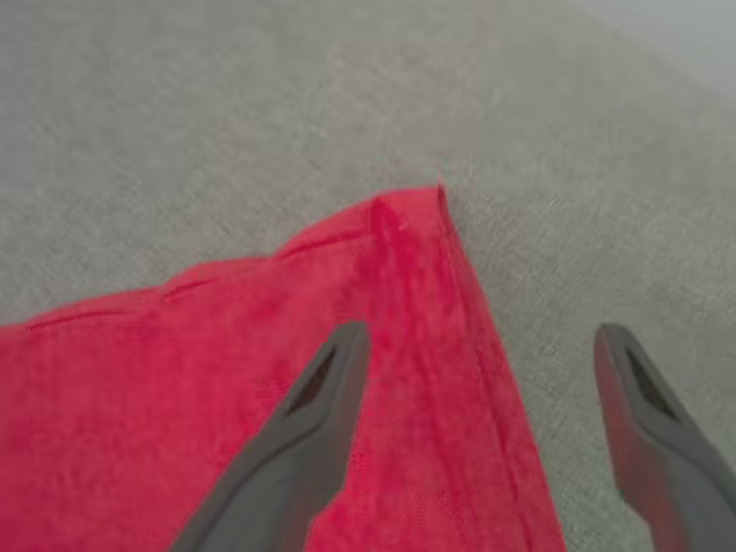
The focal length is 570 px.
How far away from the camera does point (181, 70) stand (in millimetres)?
221

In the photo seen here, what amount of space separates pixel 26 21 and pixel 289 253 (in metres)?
0.14

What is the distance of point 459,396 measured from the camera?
0.18m

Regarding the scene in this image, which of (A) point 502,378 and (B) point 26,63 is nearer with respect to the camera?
(A) point 502,378

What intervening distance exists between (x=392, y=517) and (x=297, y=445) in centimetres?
10.1

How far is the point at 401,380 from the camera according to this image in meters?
0.18

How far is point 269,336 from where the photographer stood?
0.19 meters

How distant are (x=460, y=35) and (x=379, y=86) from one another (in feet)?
0.14

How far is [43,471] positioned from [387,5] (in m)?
0.20

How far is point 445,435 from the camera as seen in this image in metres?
0.18

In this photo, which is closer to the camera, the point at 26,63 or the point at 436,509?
the point at 436,509

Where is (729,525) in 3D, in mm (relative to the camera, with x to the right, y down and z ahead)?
(41, 29, 60)

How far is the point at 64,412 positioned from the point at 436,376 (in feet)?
0.37

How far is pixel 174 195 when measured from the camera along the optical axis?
0.21 m

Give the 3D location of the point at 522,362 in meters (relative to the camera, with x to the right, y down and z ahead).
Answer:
(0.049, 0.028, 0.180)

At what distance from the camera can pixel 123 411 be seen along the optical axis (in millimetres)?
191

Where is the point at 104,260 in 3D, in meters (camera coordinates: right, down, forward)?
(-0.084, -0.006, 0.203)

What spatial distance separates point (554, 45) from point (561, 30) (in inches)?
0.41

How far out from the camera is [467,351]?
181 millimetres

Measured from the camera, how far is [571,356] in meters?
0.18
